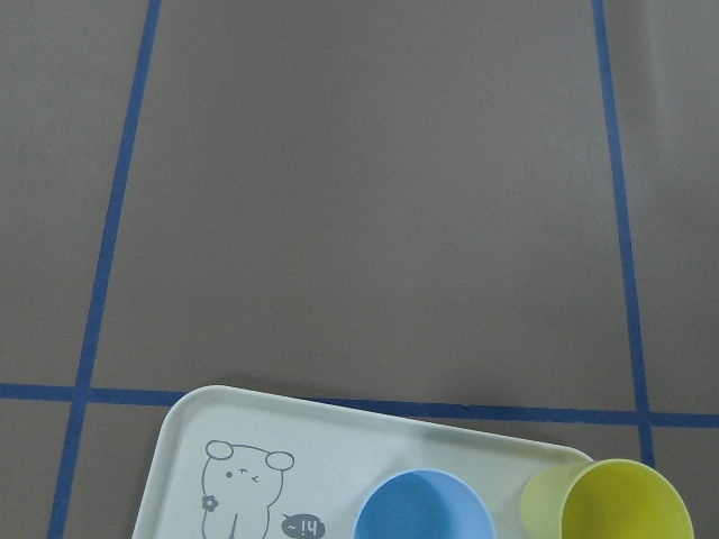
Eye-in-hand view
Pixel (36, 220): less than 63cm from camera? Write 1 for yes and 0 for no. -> 1
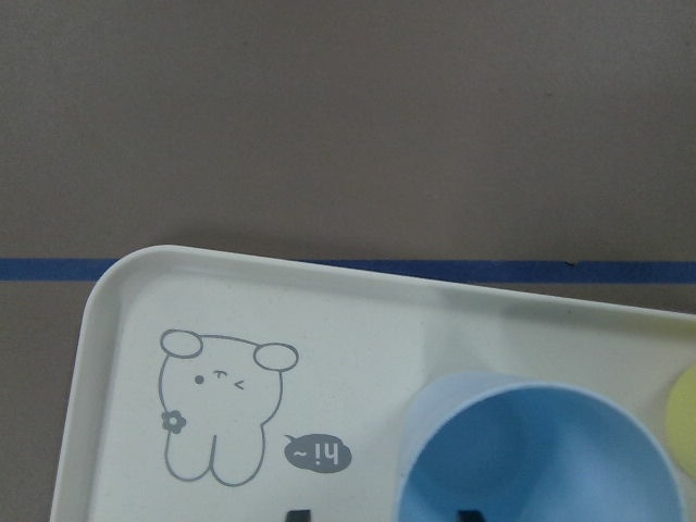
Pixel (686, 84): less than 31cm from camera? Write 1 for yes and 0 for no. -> 1
